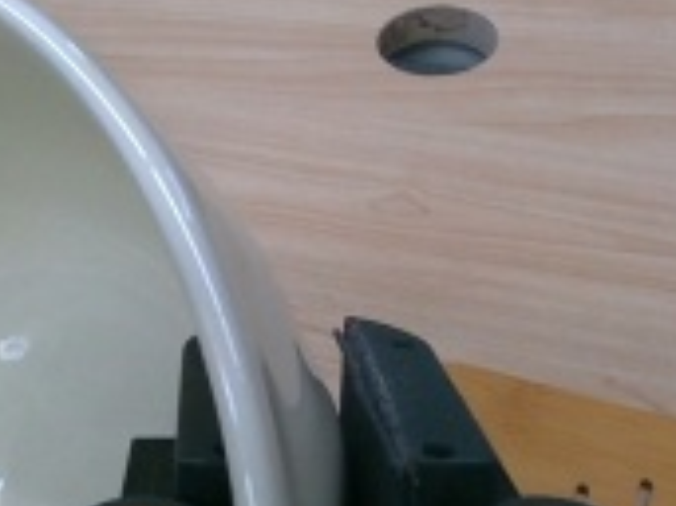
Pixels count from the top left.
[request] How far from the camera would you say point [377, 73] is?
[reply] 367 mm or so.
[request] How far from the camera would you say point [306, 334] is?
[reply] 278 mm or so.
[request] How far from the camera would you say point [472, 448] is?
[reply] 75 mm or so.
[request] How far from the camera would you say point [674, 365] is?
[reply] 264 mm or so.
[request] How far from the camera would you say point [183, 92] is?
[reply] 367 mm or so.
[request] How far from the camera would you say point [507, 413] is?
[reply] 252 mm or so.
